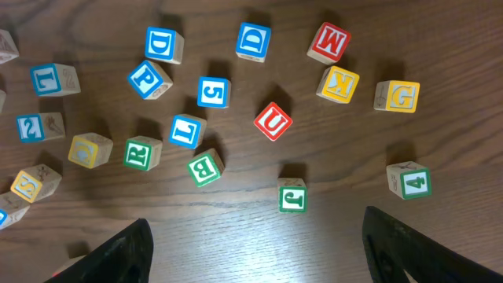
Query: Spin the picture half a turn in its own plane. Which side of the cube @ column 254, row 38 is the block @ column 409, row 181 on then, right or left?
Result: left
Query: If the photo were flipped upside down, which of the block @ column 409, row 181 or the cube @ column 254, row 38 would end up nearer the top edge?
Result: the block
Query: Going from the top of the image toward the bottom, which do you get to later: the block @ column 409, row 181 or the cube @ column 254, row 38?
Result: the block
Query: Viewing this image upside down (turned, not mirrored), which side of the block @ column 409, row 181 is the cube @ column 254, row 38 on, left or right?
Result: right
